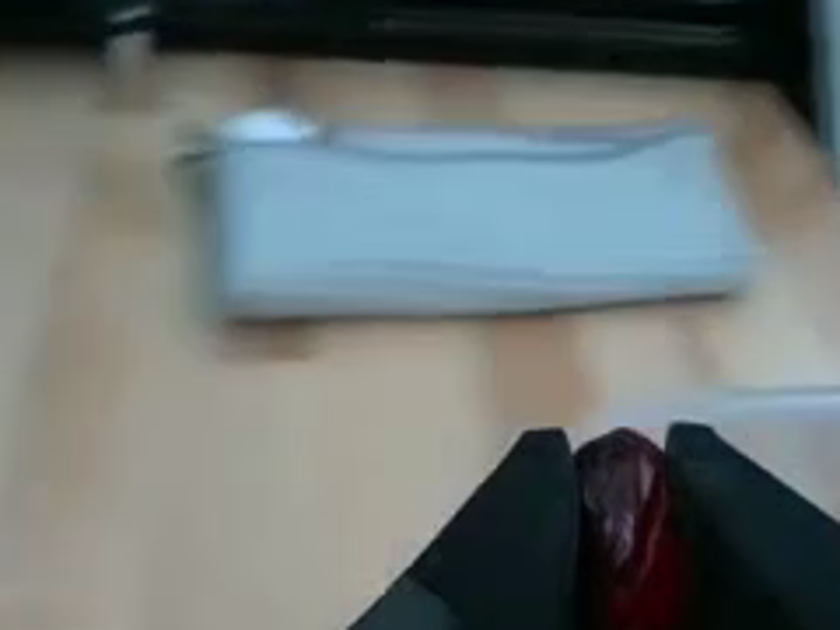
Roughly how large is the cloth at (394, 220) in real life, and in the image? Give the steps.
Physical size ~ 19.2 cm
Endpoints: (209, 225), (737, 213)
Size in pixels = sqrt((737 - 209)**2 + (225 - 213)**2) = 528 px
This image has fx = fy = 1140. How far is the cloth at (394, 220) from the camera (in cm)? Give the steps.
Depth = focal length * physical size / size in pixels = 1140 * 19.2 / 528 = 41.5 cm
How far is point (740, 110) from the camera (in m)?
0.538
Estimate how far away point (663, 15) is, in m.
0.575
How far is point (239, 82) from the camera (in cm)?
50.1
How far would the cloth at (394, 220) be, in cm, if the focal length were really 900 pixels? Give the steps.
Depth = focal length * physical size / size in pixels = 900 * 19.2 / 528 = 32.7 cm
